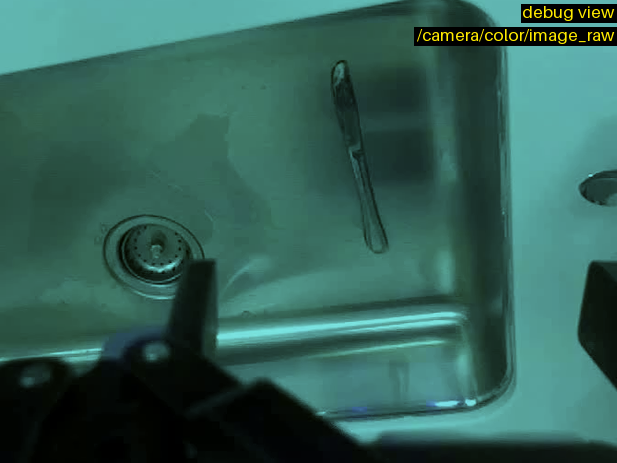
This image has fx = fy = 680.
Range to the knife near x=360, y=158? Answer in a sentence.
The knife near x=360, y=158 has a depth from the camera of 678 mm.
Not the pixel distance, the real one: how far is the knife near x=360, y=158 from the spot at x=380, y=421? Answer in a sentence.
The distance from the knife near x=360, y=158 to the spot at x=380, y=421 is 270 mm.
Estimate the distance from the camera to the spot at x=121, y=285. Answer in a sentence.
Along the camera's viewing axis, the spot at x=121, y=285 is 803 mm out.
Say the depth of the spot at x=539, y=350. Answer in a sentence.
The distance between the camera and the spot at x=539, y=350 comes out to 644 mm.
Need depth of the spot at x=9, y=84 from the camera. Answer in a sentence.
The spot at x=9, y=84 has a depth from the camera of 647 mm.
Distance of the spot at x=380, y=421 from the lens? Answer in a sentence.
The camera is separated from the spot at x=380, y=421 by 704 mm.
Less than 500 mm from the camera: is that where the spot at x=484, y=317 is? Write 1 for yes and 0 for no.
0
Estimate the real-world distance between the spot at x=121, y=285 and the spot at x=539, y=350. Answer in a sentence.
A string stretched from the spot at x=121, y=285 to the spot at x=539, y=350 would measure 468 mm.
